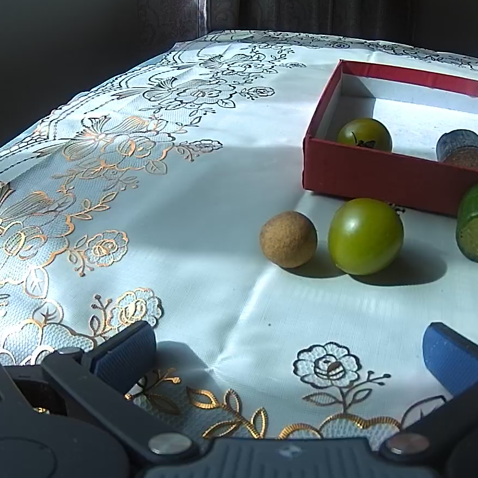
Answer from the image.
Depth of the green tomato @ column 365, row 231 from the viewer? 16.7 cm
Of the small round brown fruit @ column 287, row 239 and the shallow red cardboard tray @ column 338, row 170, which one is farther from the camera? The shallow red cardboard tray
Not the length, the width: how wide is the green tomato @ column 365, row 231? 3.3 cm
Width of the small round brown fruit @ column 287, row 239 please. 2.5 cm
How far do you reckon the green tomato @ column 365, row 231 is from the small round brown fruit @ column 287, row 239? 3.4 cm
